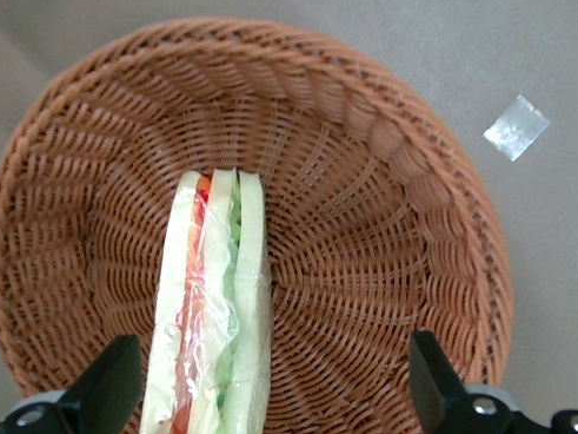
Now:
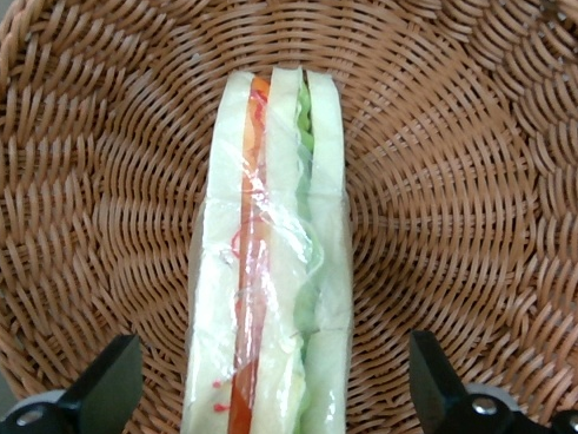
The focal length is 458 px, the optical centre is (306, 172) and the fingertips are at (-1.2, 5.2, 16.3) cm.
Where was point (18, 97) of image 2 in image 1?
[23, 194]
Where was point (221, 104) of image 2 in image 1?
[174, 202]
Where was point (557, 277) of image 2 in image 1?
[437, 321]
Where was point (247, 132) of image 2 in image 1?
[191, 229]
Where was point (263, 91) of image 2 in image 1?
[205, 190]
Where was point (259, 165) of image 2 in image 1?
[198, 255]
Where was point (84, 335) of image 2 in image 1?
[82, 366]
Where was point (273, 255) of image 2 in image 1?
[203, 327]
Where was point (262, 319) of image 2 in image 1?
[193, 375]
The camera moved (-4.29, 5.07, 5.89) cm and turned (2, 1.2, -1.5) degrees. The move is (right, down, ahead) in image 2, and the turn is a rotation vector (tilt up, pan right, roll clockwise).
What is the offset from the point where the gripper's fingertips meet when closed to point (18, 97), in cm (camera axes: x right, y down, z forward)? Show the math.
Same point in image 1: (23, 194)
Lens distortion: small
With the camera's turn undone = (23, 194) rotated by (-2, -1.2, 1.5) degrees = (8, 203)
Disparity in y = 203 - 97 = 106 px
Pixels from centre = 203 - 172 = 31 px
Depth = (focal length * move down - pixels from centre * move ahead) / disparity = (458 * 5.07 - 31 * 5.89) / 106 = (2322.06 - 182.59) / 106 = 2139.47 / 106 = 20.2 cm
Right of the camera = (x - centre x) * depth / focal length = (18 - 306) * 20.2 / 458 = -12.7 cm
Down from the camera = (y - centre y) * depth / focal length = (97 - 172) * 20.2 / 458 = -3.3 cm
From the fingertips = (right, down, depth) - fingertips = (-12.7, -3.3, 20.2) - (-1.2, 5.2, 16.3) = (-11.5, -8.5, 3.9) cm
If I closed now, would that point be between the fingertips? no
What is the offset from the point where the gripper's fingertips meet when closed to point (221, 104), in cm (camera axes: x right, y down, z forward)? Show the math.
Same point in image 1: (174, 202)
Lens distortion: small
With the camera's turn undone = (174, 202) rotated by (-2, -1.2, 1.5) degrees = (162, 215)
Disparity in y = 215 - 104 = 111 px
Pixels from centre = 215 - 172 = 43 px
Depth = (focal length * move down - pixels from centre * move ahead) / disparity = (458 * 5.07 - 43 * 5.89) / 111 = (2322.06 - 253.27) / 111 = 2068.79 / 111 = 18.6 cm
Right of the camera = (x - centre x) * depth / focal length = (221 - 306) * 18.6 / 458 = -3.5 cm
Down from the camera = (y - centre y) * depth / focal length = (104 - 172) * 18.6 / 458 = -2.8 cm
From the fingertips = (right, down, depth) - fingertips = (-3.5, -2.8, 18.6) - (-1.2, 5.2, 16.3) = (-2.3, -8.0, 2.3) cm
If I closed now, would that point be between the fingertips? no
